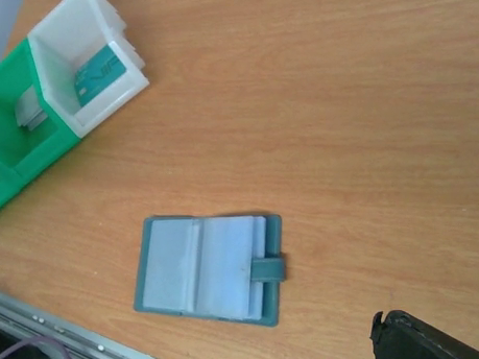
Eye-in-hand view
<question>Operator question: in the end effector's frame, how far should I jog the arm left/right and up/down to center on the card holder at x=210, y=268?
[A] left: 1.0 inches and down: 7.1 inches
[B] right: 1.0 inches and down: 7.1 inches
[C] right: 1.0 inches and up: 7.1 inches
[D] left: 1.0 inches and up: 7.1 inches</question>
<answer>[B] right: 1.0 inches and down: 7.1 inches</answer>
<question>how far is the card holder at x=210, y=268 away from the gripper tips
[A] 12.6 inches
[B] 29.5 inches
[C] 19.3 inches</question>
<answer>[A] 12.6 inches</answer>
